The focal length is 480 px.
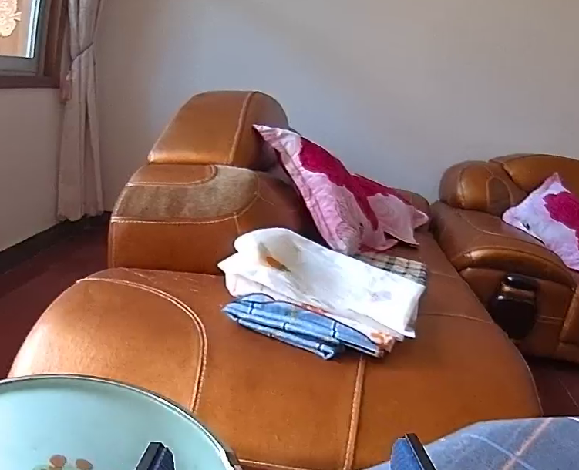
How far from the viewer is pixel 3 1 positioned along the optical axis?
177.7 centimetres

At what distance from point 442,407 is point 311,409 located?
0.710 ft

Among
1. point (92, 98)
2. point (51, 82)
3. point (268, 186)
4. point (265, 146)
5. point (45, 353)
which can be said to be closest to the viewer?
point (45, 353)

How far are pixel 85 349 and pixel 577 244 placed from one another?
6.191 ft

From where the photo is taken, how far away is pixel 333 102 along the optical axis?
244.0 centimetres

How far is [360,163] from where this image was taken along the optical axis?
250.1 cm

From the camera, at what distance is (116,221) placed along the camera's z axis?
3.604 ft

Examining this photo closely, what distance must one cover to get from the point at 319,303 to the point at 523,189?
169.2cm

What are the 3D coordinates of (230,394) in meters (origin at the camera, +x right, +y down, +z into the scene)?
(-0.091, 0.247, 0.707)

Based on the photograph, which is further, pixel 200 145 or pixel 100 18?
pixel 100 18

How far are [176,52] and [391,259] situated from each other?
67.83 inches

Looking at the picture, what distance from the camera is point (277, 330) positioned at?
812 mm

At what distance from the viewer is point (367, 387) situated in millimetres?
734

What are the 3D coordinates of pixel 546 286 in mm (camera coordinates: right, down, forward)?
(949, 151, 1576)

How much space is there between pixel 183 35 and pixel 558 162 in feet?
6.758

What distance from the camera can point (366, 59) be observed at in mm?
2373

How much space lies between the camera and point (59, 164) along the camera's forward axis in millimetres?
2287

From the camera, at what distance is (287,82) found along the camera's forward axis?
7.993ft

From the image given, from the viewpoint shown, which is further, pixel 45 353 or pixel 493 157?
pixel 493 157

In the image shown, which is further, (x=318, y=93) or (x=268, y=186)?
(x=318, y=93)

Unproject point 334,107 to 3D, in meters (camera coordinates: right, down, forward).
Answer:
(0.233, -0.677, 2.446)

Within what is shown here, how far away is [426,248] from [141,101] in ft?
5.626

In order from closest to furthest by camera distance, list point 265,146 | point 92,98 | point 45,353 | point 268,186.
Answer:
1. point 45,353
2. point 268,186
3. point 265,146
4. point 92,98
